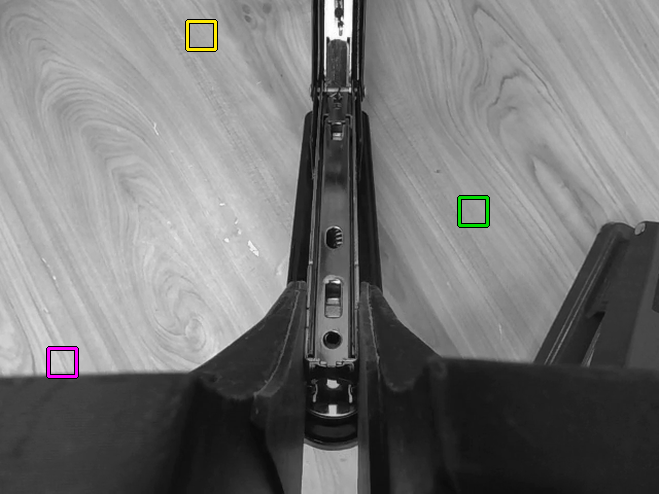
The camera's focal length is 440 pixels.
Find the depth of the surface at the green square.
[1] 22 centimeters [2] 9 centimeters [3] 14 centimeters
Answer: [1]
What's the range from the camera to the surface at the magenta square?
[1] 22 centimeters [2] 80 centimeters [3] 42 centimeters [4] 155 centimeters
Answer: [1]
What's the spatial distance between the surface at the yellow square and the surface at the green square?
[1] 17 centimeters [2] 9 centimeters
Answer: [1]
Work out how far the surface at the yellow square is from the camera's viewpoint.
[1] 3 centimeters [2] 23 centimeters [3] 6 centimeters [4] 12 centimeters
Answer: [2]
